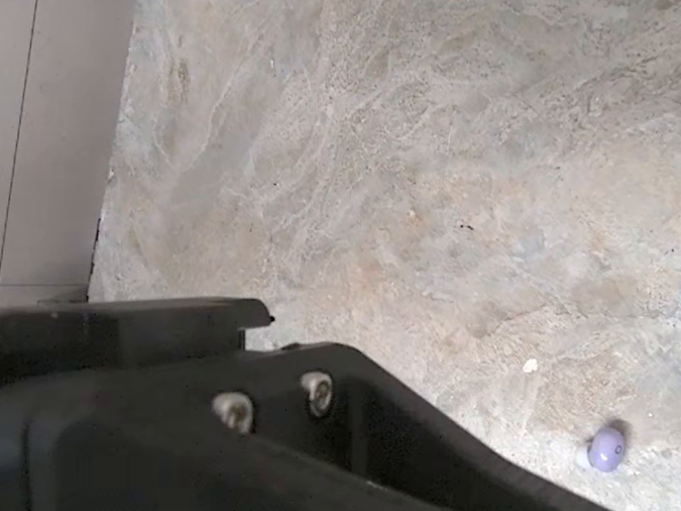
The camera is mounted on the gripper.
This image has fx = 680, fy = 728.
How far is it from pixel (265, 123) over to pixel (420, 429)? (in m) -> 0.414 m
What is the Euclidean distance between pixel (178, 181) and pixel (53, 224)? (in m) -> 0.182 m
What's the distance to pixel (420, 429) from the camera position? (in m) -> 0.110 m
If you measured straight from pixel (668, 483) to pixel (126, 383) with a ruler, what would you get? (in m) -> 0.311 m
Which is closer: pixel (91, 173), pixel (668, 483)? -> pixel (668, 483)
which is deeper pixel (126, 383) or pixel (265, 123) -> pixel (265, 123)
